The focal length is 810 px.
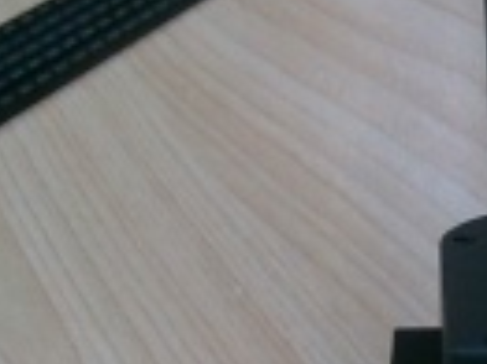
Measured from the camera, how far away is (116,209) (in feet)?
0.63

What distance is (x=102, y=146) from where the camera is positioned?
0.20m

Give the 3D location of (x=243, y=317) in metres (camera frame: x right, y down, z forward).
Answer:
(0.001, 0.028, 0.168)

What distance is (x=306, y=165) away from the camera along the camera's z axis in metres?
0.19

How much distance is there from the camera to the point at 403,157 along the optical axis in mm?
180

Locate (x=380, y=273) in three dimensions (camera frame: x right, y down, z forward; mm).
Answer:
(28, 19, 165)

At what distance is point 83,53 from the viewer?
8.60 inches

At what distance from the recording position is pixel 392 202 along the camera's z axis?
0.17 meters

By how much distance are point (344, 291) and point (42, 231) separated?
70 mm

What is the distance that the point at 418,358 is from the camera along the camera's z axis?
0.08 m

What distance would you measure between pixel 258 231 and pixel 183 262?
1.7 cm

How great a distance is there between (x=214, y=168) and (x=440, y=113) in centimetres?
5.3

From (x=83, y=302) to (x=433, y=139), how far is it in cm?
8.2

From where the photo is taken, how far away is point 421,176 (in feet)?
0.58

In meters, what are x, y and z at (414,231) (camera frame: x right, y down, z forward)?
(0.036, 0.011, 0.168)

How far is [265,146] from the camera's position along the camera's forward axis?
0.628 ft
